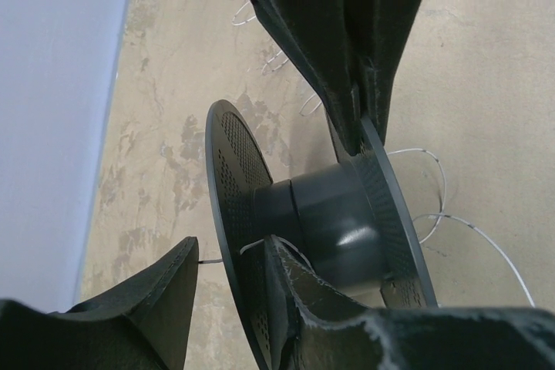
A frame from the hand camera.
How much space is there between your fingertips and the hub seen at [332, 215]? Roughly is fine. Reply in plain English.
=> Roughly 6 cm.
What is the fingertip distance to the perforated flange seen at [229, 176]? Roughly is fine. Reply in plain English.
=> 3 cm in a straight line.
